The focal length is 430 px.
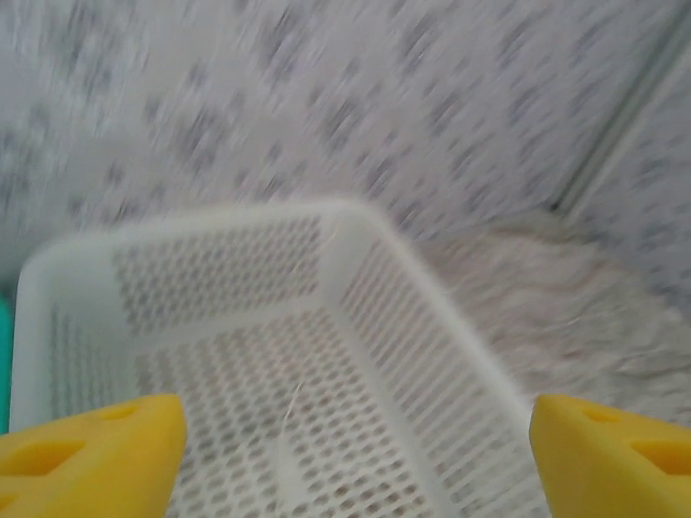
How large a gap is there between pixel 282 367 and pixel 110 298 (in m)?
0.144

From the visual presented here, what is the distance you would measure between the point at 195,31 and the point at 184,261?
6.49 inches

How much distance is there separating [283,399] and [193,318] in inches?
4.11

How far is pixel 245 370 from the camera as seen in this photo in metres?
0.352

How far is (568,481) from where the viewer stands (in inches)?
3.13

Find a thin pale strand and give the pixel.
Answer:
(290, 405)

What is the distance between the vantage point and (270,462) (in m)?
0.305

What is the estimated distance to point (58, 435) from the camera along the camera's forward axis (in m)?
0.073

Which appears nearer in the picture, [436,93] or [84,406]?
[84,406]

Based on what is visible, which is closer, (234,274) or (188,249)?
(188,249)

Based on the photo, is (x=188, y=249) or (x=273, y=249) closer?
(x=188, y=249)

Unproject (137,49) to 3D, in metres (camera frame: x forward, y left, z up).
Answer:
(0.240, 0.122, 0.121)

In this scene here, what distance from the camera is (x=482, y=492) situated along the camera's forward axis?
0.280m

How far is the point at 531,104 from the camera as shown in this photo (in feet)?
1.543

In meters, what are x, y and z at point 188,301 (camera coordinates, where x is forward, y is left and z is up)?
(0.353, 0.136, -0.035)

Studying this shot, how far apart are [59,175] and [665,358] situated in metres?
0.586

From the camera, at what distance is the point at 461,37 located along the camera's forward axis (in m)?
0.354

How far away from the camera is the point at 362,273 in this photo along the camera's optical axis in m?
0.376
